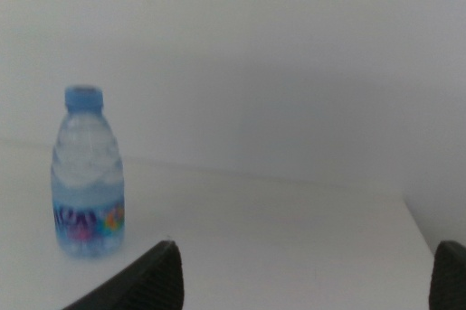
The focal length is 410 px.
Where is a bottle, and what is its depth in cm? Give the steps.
Pixel: (88, 183)
Edges: (87, 86), (87, 256)
Apparent span = 256 - 86 = 170 px
Actual span: about 16.6 cm
Depth = focal length * actual span / apparent span = 410 * 16.6 / 170 = 40.0 cm
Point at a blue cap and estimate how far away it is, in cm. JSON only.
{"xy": [83, 96], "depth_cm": 36.8}
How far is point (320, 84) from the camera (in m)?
0.605
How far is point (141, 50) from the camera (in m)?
0.589
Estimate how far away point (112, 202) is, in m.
0.408
